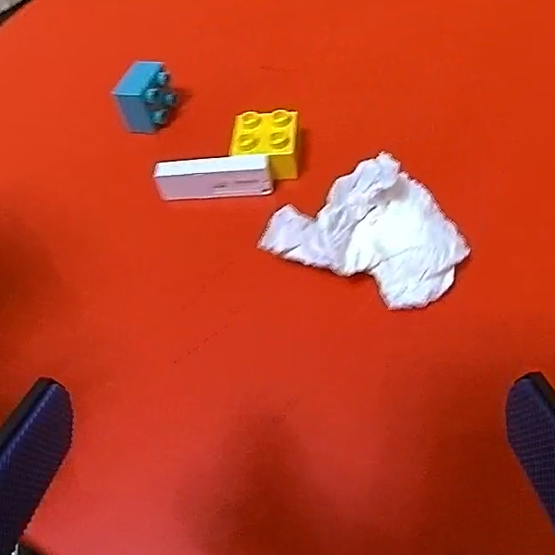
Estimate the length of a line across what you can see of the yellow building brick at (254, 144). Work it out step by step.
Physical size: about 3.3 cm
Endpoints: (230, 144), (298, 145)
Size in pixels = sqrt((298 - 230)^2 + (145 - 144)^2) = 68 px
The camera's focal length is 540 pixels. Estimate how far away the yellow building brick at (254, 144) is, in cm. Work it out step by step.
Depth = focal length * physical size / size in pixels = 540 * 3.3 / 68 = 26.2 cm
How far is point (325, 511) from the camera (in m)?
0.175
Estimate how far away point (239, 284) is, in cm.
24.0
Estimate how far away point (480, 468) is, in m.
0.176
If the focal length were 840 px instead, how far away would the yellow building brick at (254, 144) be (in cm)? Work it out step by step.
Depth = focal length * physical size / size in pixels = 840 * 3.3 / 68 = 40.8 cm
